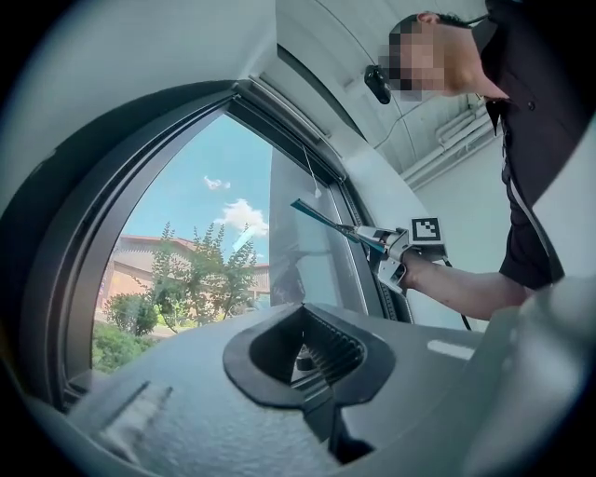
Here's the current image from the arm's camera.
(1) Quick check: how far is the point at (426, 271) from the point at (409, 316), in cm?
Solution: Looks like 31.4 centimeters.
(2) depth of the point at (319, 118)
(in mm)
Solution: It's about 1027 millimeters away.
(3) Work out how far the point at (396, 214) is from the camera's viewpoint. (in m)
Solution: It's roughly 0.549 meters from the lens.
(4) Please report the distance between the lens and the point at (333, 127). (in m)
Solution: It's about 1.104 meters away.
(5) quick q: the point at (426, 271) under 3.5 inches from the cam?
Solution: No.
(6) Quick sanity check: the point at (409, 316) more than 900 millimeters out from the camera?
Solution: No.
